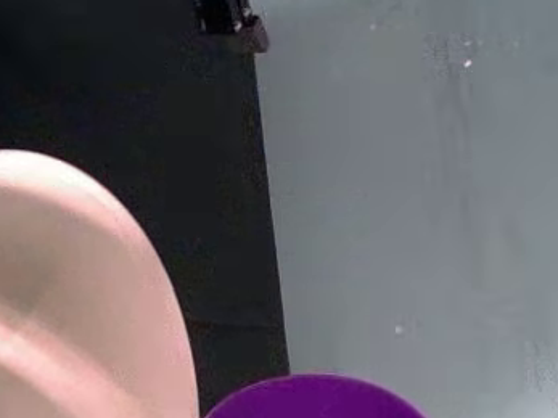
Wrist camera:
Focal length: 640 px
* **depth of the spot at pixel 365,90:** 34.3 inches
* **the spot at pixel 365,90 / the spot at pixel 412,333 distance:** 13.0 inches
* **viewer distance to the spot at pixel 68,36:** 12.9 inches
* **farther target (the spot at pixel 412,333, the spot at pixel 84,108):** the spot at pixel 412,333
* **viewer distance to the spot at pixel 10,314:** 8.6 inches
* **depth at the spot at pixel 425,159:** 32.4 inches
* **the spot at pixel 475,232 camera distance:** 30.7 inches
